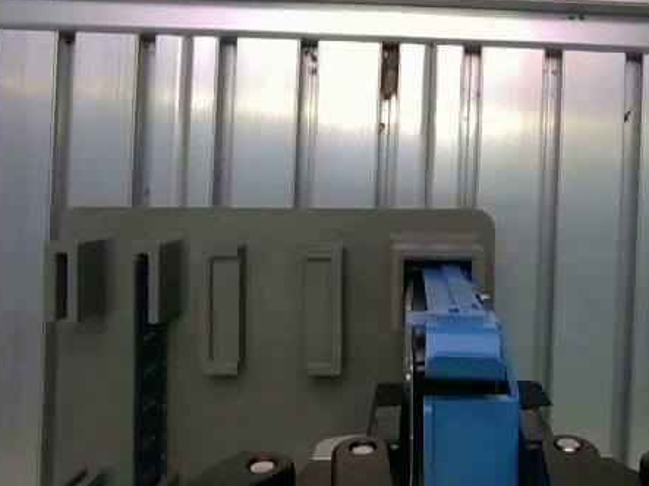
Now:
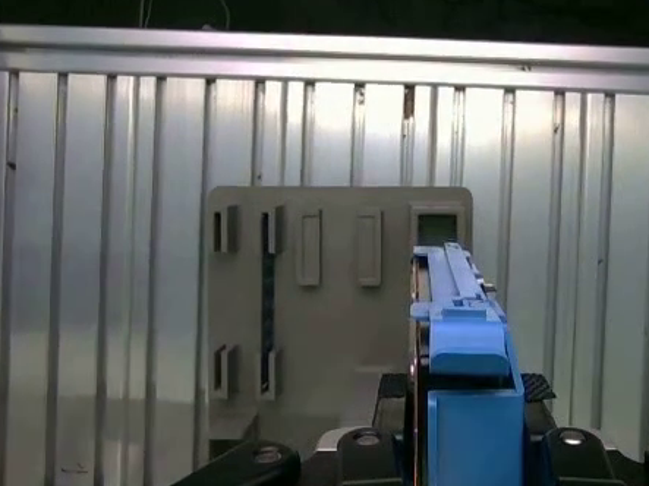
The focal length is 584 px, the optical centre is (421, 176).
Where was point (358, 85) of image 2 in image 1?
[307, 43]
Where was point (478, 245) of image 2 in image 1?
[503, 303]
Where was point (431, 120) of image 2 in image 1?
[426, 101]
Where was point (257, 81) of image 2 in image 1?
[142, 36]
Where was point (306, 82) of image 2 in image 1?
[223, 38]
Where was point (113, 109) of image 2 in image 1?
out of view
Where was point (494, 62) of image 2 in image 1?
[525, 7]
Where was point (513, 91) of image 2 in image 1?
[559, 53]
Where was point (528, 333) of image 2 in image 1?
hidden
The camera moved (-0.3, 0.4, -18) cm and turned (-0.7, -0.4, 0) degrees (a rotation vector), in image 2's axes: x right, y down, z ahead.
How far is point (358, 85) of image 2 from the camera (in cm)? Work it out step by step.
Same point in image 1: (307, 43)
Lens distortion: small
Corrected for the turn = (307, 43) rotated by (0.7, 0.4, 0) degrees = (311, 36)
Parallax in y = 36 - 85 = -49 px
Pixels from centre = 36 - 176 = -140 px
Depth = (focal length · move down - pixels from centre · move ahead) / parallax = (584 · 0.4 - (-140) · (-18)) / (-49) = (233.6 - 2520) / (-49) = -2286.4 / (-49) = 46.7 cm
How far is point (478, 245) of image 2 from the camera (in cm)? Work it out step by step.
Same point in image 1: (503, 303)
Lens distortion: small
Corrected for the turn = (503, 303) rotated by (0.7, 0.4, 0) degrees = (507, 296)
Parallax in y = 296 - 245 = 51 px
Pixels from centre = 296 - 176 = 120 px
Depth = (focal length · move down - pixels from centre · move ahead) / parallax = (584 · 0.4 - 120 · (-18)) / 51 = (233.6 - (-2160)) / 51 = 2393.6 / 51 = 46.9 cm
